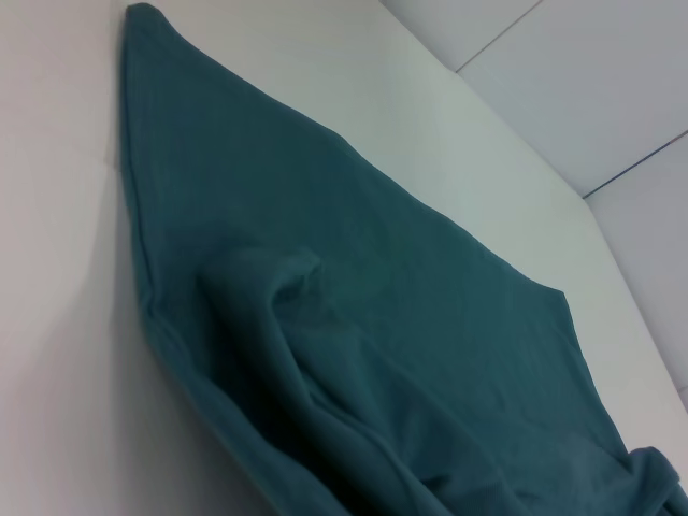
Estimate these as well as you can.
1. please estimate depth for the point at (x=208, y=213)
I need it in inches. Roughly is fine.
Depth: 13 inches.
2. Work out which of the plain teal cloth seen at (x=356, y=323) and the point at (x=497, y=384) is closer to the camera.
The plain teal cloth seen at (x=356, y=323), by the look of it.
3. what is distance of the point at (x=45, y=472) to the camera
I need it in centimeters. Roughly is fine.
21 centimeters, roughly.
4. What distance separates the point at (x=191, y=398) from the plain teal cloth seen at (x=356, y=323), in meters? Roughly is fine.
Estimated: 0.14 meters.
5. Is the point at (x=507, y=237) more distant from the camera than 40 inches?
no
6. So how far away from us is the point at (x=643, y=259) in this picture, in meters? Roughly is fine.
I'd estimate 1.02 meters.
